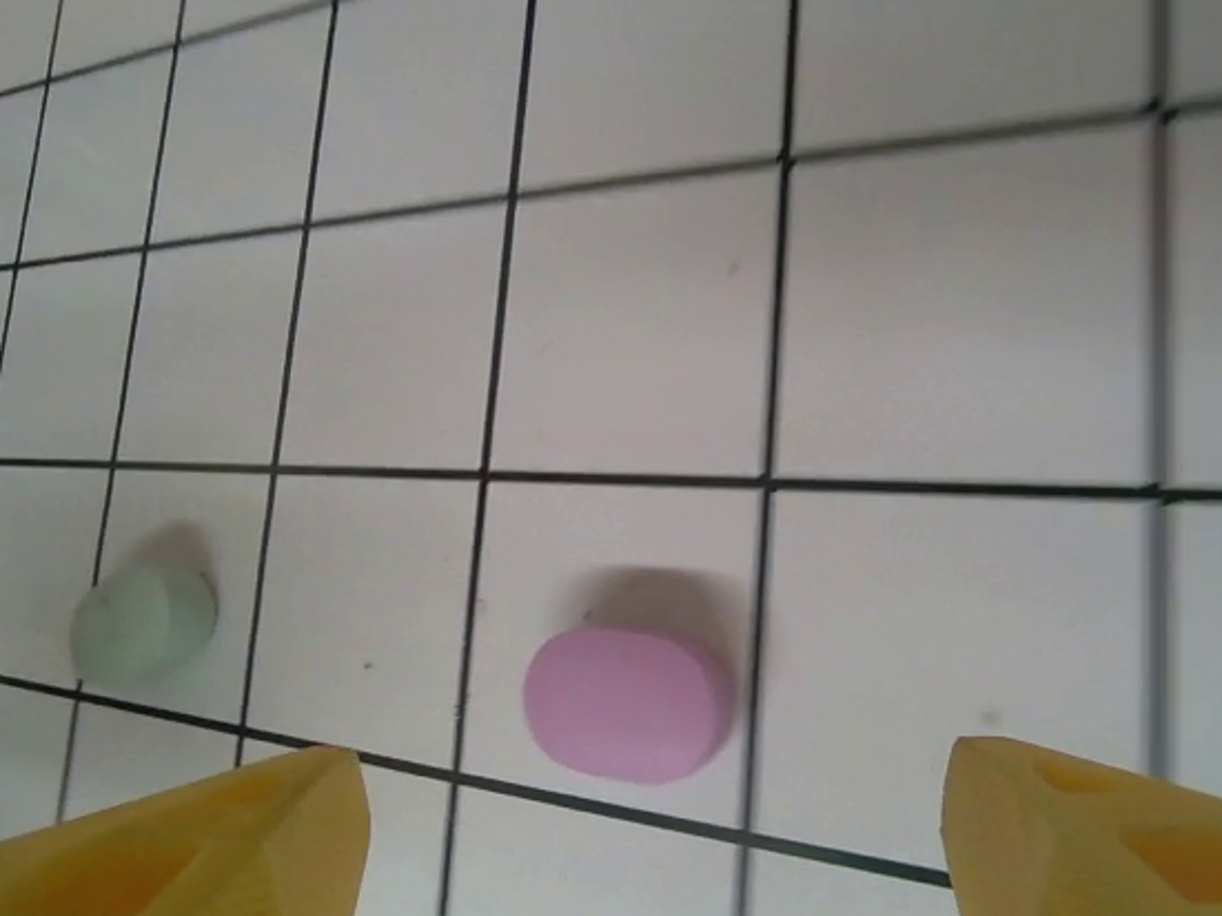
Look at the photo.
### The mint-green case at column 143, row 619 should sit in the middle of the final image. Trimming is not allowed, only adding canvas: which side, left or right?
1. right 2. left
2

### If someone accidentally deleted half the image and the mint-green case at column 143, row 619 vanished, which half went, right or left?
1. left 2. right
1

